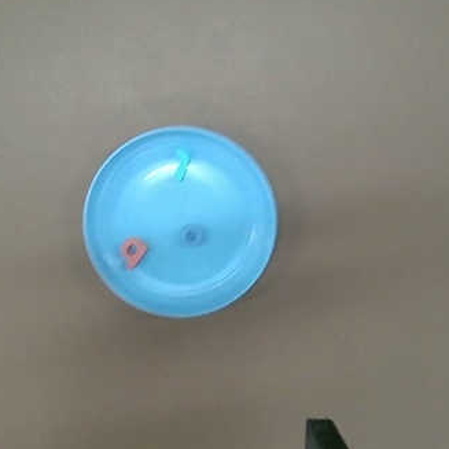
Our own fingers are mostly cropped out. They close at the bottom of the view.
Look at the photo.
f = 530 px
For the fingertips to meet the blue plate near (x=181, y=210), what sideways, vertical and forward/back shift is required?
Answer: 0.7 centimeters to the right, 4.7 centimeters up, 40.4 centimeters forward
